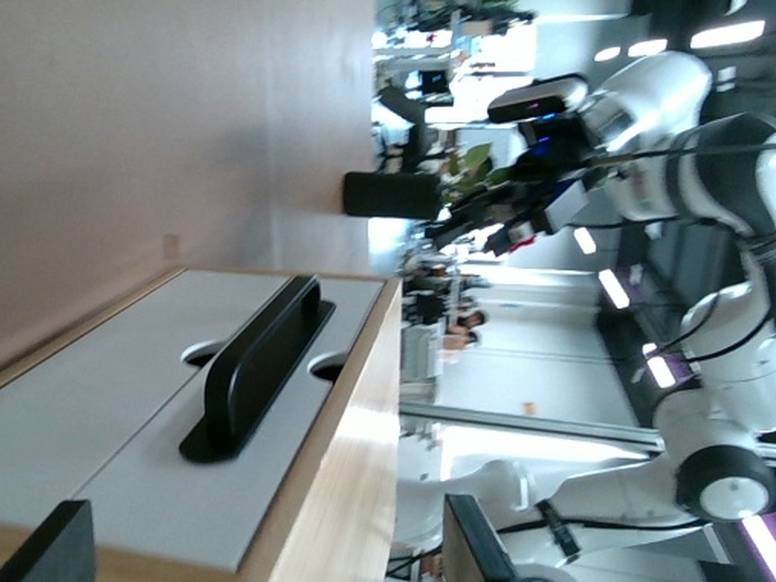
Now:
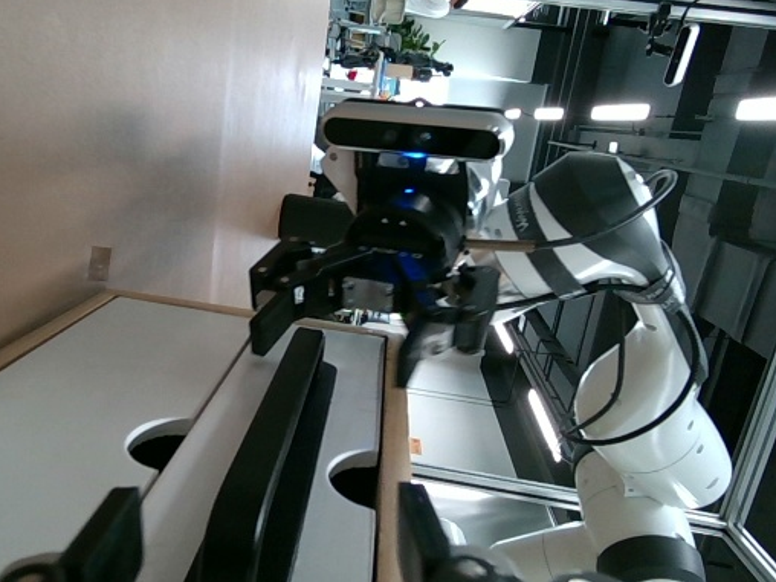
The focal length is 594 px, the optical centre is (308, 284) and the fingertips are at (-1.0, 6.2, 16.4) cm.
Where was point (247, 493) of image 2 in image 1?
[232, 360]
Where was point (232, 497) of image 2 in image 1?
[224, 362]
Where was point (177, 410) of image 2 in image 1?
[220, 335]
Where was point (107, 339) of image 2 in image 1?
[176, 298]
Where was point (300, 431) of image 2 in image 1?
[288, 337]
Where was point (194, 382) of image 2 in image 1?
[234, 319]
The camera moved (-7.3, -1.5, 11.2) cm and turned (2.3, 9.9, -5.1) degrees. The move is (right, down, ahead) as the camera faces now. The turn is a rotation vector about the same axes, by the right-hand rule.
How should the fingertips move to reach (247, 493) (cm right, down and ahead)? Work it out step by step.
Match in image 1: (232, 360)
Lens distortion: small
With the camera's turn undone = (232, 360) rotated by (-2.3, -9.9, 5.1) degrees = (116, 376)
Parallax in x = 116 - 247 = -131 px
Pixels from centre = 116 - 308 = -192 px
Depth = (focal length · move right - pixels from centre · move ahead) / parallax = (594 · (-7.3) - (-192) · 11.2) / (-131) = (-4336.2 - (-2150.4)) / (-131) = -2185.8 / (-131) = 16.7 cm
Right of the camera = (x - centre x) · depth / focal length = (247 - 308) · 16.7 / 594 = -1.7 cm
Down from the camera = (y - centre y) · depth / focal length = (493 - 284) · 16.7 / 594 = 5.9 cm
From the fingertips = (right, down, depth) - fingertips = (-1.7, 5.9, 16.7) - (-1.0, 6.2, 16.4) = (-0.7, -0.3, 0.3) cm
Between the fingers? yes
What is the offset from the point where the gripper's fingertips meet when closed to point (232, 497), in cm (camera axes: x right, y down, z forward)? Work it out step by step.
Match in image 1: (224, 362)
Lens distortion: small
With the camera's turn undone = (224, 362) rotated by (-2.3, -9.9, 5.1) degrees = (107, 377)
Parallax in x = 107 - 232 = -125 px
Pixels from centre = 107 - 308 = -201 px
Depth = (focal length · move right - pixels from centre · move ahead) / parallax = (594 · (-7.3) - (-201) · 11.2) / (-125) = (-4336.2 - (-2251.2)) / (-125) = -2085 / (-125) = 16.7 cm
Right of the camera = (x - centre x) · depth / focal length = (232 - 308) · 16.7 / 594 = -2.1 cm
Down from the camera = (y - centre y) · depth / focal length = (497 - 284) · 16.7 / 594 = 6.0 cm
From the fingertips = (right, down, depth) - fingertips = (-2.1, 6.0, 16.7) - (-1.0, 6.2, 16.4) = (-1.1, -0.2, 0.3) cm
Between the fingers? yes
